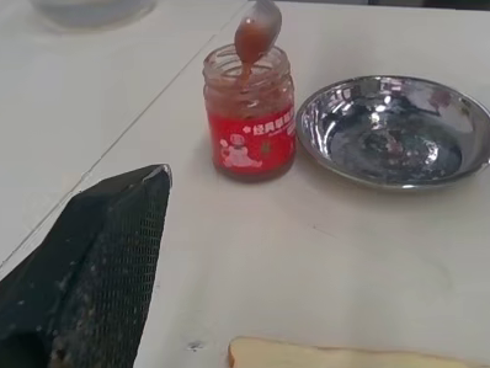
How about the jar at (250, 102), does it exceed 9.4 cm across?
nope
